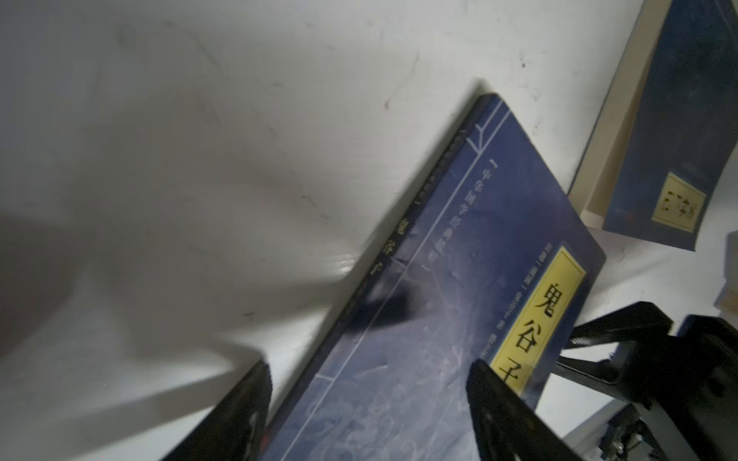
Depth reading at the yellow label @ column 535, row 315, in cm?
about 13.7 cm
Does reaching the yellow label @ column 535, row 315 mean moving the hand left or right?
right
